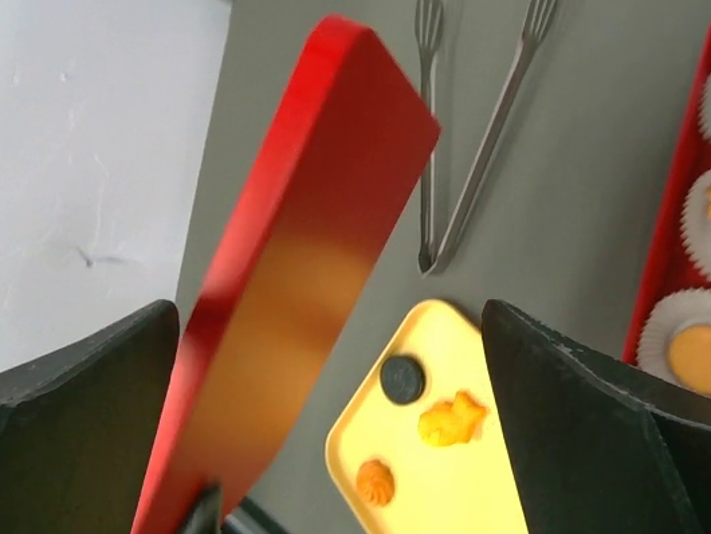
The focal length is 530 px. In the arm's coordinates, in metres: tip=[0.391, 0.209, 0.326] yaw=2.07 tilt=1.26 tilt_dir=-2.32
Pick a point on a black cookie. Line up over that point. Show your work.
Black cookie: at (403, 376)
Where the gripper would land: (633, 350)
Offset right in the picture ≈ -0.197 m
Offset up in the picture ≈ -0.018 m
Picture right, in the arm's axes = (cos(yaw), sin(yaw)) = (cos(2.07), sin(2.07)) = (-0.479, 0.878)
Picture up, in the arm's axes = (-sin(yaw), cos(yaw)) = (-0.878, -0.479)
Move = offset right × picture right + offset up × picture up = -0.197 × (-0.479, 0.878) + (-0.018) × (-0.878, -0.479) = (0.110, -0.164) m
New position = tip + move = (0.391, 0.209) + (0.110, -0.164) = (0.501, 0.045) m
Length of the move = √(0.110² + (-0.164)²) = 0.197 m
Lined up to begin with (within 0.02 m)? 0.197 ≥ 0.02, so no
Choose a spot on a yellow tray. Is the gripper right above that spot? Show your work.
Yellow tray: at (454, 506)
Where the gripper would land: (633, 350)
Offset right in the picture ≈ -0.158 m
Offset up in the picture ≈ -0.127 m
Picture right, in the arm's axes = (cos(yaw), sin(yaw)) = (cos(2.07), sin(2.07)) = (-0.479, 0.878)
Picture up, in the arm's axes = (-sin(yaw), cos(yaw)) = (-0.878, -0.479)
Move = offset right × picture right + offset up × picture up = -0.158 × (-0.479, 0.878) + (-0.127) × (-0.878, -0.479) = (0.187, -0.078) m
New position = tip + move = (0.391, 0.209) + (0.187, -0.078) = (0.578, 0.131) m
Length of the move = √(0.187² + (-0.078)²) = 0.203 m
Lined up (within 0.02 m)? 0.203 ≥ 0.02, so no
